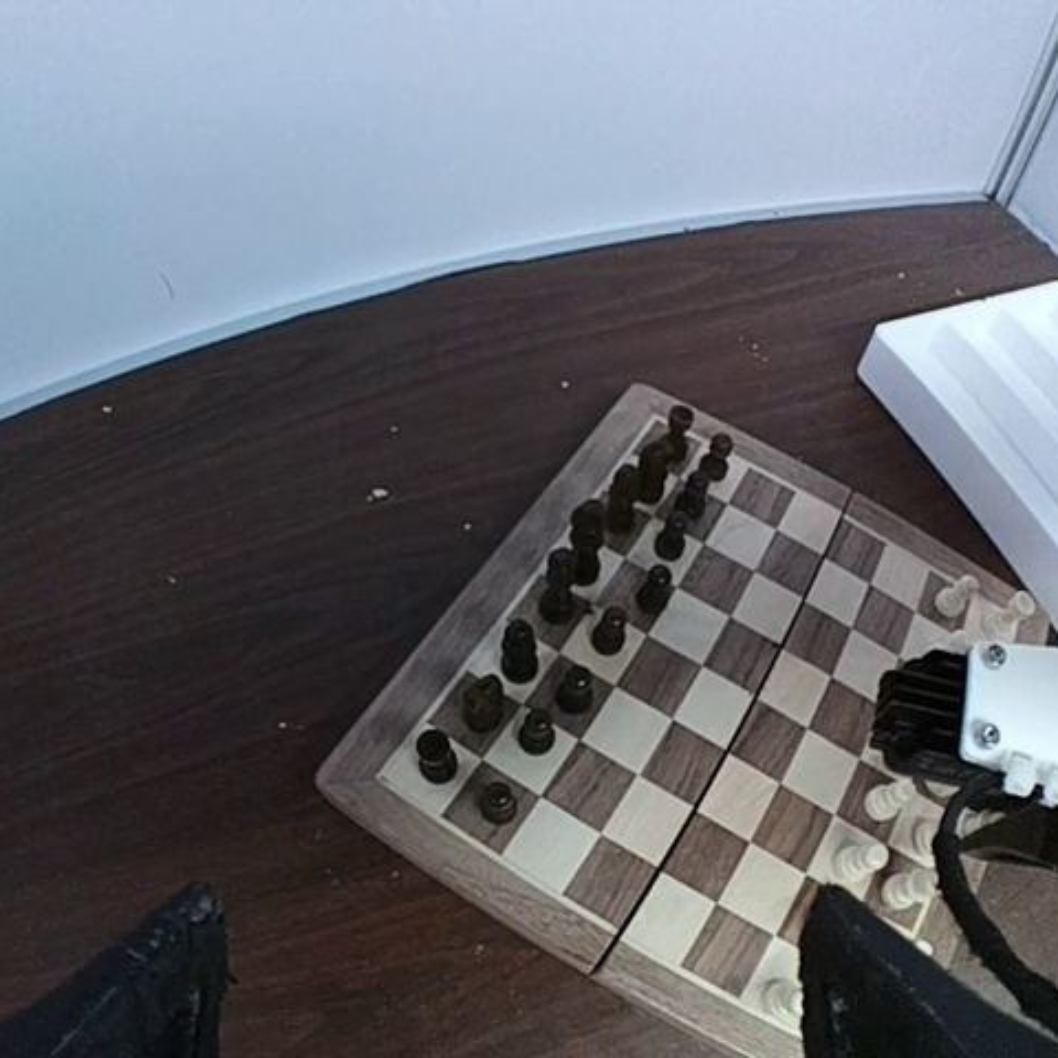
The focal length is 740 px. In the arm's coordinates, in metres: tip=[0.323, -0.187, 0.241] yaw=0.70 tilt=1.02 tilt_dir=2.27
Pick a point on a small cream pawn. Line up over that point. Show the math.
Small cream pawn: pixel (889, 799)
Where the gripper would land: (510, 976)
Offset right in the picture ≈ 0.167 m
Offset up in the picture ≈ 0.063 m
Picture right, in the arm's axes = (cos(yaw), sin(yaw)) = (cos(0.70), sin(0.70)) = (0.765, 0.644)
Picture up, in the arm's axes = (-sin(yaw), cos(yaw)) = (-0.644, 0.765)
Move = offset right × picture right + offset up × picture up = 0.167 × (0.765, 0.644) + 0.063 × (-0.644, 0.765) = (0.087, 0.156) m
Goal = tip + move = (0.323, -0.187) + (0.087, 0.156) = (0.410, -0.031) m
Length of the move = √(0.087² + 0.156²) = 0.179 m
Already lined up (within 0.02 m)? 0.179 ≥ 0.02, so no
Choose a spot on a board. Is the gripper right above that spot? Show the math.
Board: pixel (688, 805)
Where the gripper would land: (510, 976)
Offset right in the picture ≈ 0.075 m
Offset up in the picture ≈ 0.070 m
Picture right, in the arm's axes = (cos(yaw), sin(yaw)) = (cos(0.70), sin(0.70)) = (0.765, 0.644)
Picture up, in the arm's axes = (-sin(yaw), cos(yaw)) = (-0.644, 0.765)
Move = offset right × picture right + offset up × picture up = 0.075 × (0.765, 0.644) + 0.070 × (-0.644, 0.765) = (0.012, 0.102) m
Goal = tip + move = (0.323, -0.187) + (0.012, 0.102) = (0.335, -0.085) m
Length of the move = √(0.012² + 0.102²) = 0.103 m
Lined up (within 0.02 m)? 0.103 ≥ 0.02, so no
